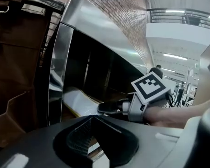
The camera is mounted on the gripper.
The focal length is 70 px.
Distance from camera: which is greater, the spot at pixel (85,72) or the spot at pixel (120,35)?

My answer is the spot at pixel (85,72).

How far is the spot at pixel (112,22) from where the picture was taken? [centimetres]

It's 14.7 cm away.

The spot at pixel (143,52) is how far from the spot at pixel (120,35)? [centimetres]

That's roughly 240.2 cm.

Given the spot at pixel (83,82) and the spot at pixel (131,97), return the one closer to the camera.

The spot at pixel (131,97) is closest.

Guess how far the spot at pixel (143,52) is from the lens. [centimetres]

Roughly 208.3 cm from the viewpoint.

